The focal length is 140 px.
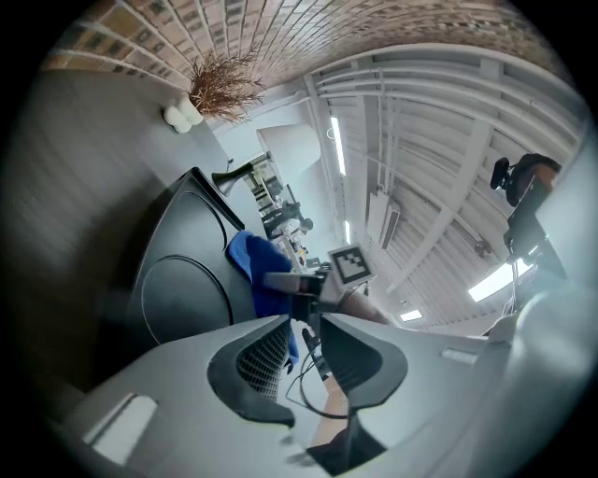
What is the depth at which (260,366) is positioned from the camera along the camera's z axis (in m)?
0.068

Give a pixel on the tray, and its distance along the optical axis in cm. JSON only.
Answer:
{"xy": [177, 280], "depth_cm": 8.4}

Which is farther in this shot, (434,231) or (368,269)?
(434,231)

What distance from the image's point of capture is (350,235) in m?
4.676

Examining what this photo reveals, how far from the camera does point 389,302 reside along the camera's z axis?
438.1 centimetres

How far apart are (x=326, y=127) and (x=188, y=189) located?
3670 mm

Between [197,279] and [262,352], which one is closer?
[262,352]

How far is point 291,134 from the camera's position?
1.221 feet

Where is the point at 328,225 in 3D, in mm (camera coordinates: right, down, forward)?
(916, -560, 4961)

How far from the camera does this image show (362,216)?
361.5 centimetres

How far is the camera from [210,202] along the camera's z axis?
7.18 inches

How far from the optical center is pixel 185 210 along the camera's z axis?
12.4 centimetres

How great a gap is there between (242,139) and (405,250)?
15.017 ft

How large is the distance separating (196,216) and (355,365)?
0.650 feet

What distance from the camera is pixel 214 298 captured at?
11.3cm

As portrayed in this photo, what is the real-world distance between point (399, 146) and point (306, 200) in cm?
280.6

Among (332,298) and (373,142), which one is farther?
(373,142)

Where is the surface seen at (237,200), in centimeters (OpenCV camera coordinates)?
(-28.4, -18.0, 57.5)
